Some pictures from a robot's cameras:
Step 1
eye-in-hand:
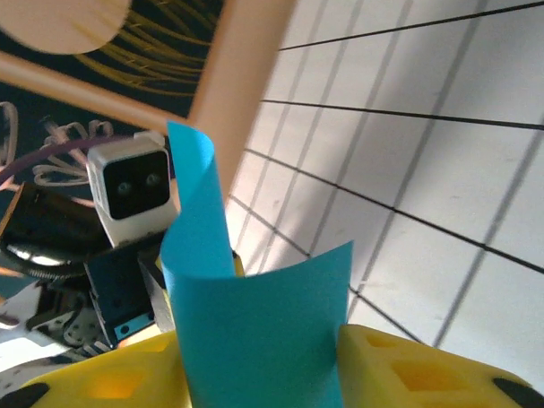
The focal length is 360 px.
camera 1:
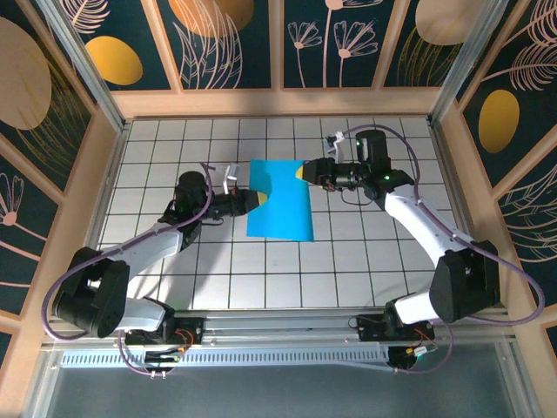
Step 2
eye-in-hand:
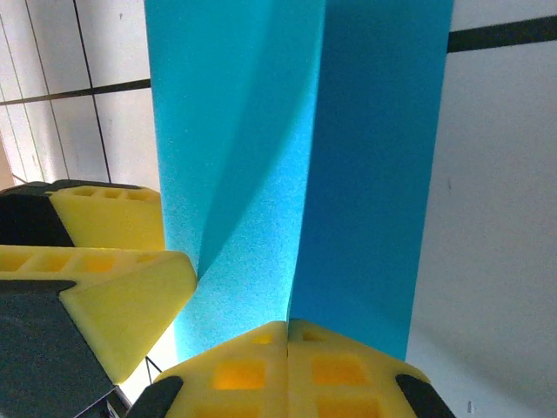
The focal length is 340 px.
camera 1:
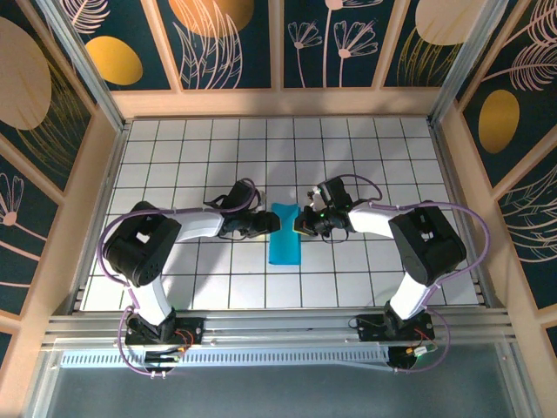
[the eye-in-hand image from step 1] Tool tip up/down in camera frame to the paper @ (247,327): up
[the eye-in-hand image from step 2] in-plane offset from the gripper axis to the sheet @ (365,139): right: 1.9 centimetres, up: 5.1 centimetres
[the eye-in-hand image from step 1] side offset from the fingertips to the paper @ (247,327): left: 0.4 centimetres
